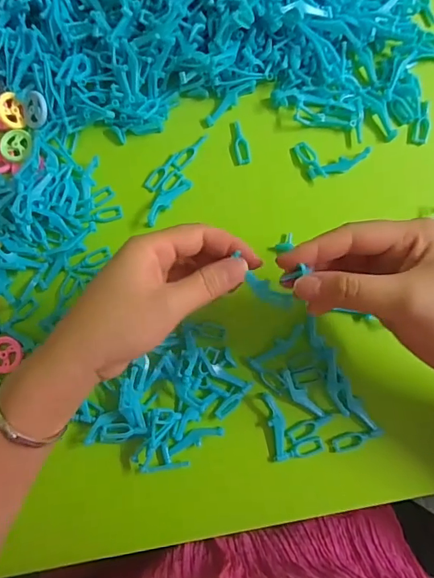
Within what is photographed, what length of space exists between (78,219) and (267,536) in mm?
311

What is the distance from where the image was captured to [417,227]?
266 millimetres

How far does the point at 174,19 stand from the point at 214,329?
249 mm

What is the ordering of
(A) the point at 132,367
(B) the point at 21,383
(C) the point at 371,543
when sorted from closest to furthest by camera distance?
(B) the point at 21,383
(A) the point at 132,367
(C) the point at 371,543

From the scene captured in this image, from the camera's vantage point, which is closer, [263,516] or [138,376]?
[138,376]

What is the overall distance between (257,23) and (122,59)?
11.4 centimetres

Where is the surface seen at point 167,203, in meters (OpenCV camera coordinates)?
(-0.043, -0.071, 0.354)

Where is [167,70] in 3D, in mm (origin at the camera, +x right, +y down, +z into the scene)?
(-43, -183, 358)

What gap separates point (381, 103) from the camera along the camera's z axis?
375 millimetres

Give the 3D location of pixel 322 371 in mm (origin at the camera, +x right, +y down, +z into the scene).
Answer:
(79, 64, 341)

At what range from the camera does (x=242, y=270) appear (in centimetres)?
27.2

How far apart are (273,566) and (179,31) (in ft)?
1.376

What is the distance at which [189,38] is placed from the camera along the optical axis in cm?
34.9

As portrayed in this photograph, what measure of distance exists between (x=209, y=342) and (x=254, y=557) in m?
0.168

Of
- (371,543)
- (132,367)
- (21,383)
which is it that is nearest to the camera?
(21,383)

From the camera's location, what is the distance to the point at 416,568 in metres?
0.352

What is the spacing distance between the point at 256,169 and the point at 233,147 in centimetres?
2.7

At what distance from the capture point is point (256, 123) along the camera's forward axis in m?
0.375

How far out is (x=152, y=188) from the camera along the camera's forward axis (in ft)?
1.193

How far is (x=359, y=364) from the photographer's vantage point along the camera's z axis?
1.240ft

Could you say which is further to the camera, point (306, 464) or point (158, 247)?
point (306, 464)

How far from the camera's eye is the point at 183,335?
1.111 ft

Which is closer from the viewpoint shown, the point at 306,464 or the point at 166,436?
the point at 166,436
